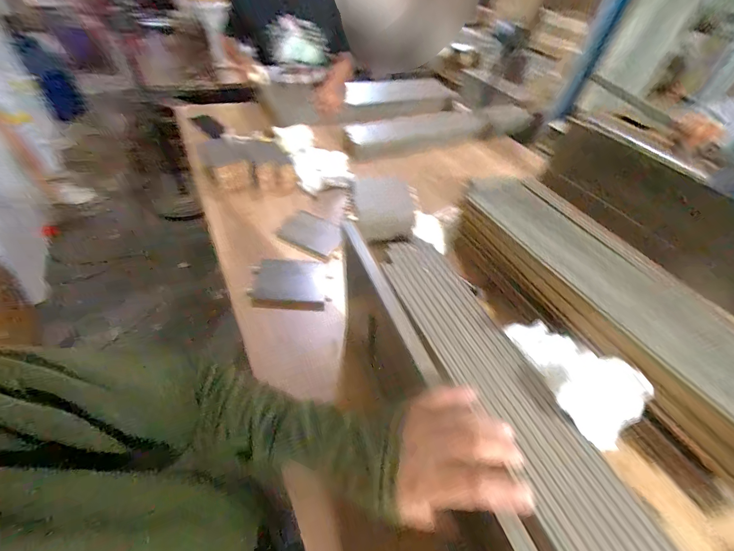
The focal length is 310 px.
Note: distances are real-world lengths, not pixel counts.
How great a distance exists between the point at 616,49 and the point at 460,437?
2.774 m

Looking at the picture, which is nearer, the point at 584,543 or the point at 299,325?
the point at 584,543

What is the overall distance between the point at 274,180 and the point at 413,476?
83.8 cm

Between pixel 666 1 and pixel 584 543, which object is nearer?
pixel 584 543

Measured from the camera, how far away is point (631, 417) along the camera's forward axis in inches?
18.80

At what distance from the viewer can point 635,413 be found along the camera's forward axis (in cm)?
47.7

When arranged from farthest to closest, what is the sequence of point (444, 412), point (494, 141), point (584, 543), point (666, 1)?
point (666, 1), point (494, 141), point (584, 543), point (444, 412)

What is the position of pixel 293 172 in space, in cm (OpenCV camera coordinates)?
(-21.4, -30.0, 91.1)

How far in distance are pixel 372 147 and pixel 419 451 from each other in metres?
1.125

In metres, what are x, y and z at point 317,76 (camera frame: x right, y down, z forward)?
(-0.202, -0.813, 1.278)

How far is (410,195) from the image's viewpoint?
2.670 feet

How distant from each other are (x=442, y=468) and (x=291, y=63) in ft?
4.580

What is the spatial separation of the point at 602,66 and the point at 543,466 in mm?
2623

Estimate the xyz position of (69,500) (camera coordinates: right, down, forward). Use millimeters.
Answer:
(-163, 123, 171)

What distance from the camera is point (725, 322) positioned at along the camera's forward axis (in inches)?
21.16

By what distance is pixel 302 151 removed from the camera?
0.994 m

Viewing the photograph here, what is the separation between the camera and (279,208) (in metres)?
0.859

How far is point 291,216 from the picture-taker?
0.828 m

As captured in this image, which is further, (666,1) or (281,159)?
(666,1)

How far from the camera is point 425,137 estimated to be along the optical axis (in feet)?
3.951

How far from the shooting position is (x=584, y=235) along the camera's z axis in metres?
0.680

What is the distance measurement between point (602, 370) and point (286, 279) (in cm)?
62.4

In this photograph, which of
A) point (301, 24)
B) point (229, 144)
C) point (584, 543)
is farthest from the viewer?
point (301, 24)
